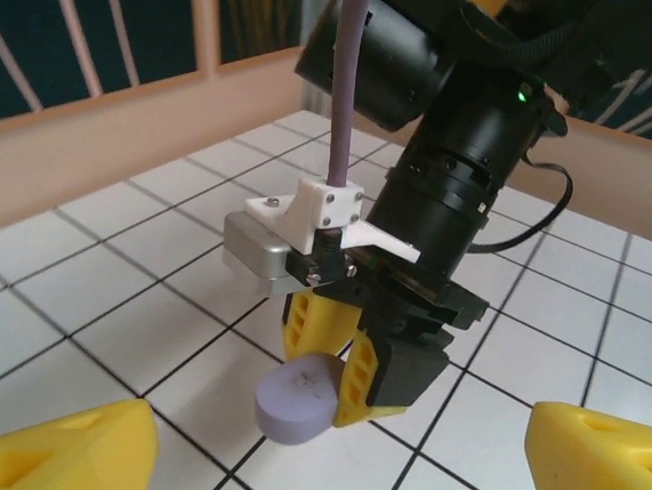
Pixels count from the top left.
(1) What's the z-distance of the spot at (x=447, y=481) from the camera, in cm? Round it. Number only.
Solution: 33
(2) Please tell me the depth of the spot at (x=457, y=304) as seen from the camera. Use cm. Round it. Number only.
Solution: 21
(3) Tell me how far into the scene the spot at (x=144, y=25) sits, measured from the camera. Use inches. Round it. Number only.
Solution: 23
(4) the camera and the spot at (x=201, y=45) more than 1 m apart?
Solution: no
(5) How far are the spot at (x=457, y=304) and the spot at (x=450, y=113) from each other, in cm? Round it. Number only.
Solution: 10
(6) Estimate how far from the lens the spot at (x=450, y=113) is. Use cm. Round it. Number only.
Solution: 23
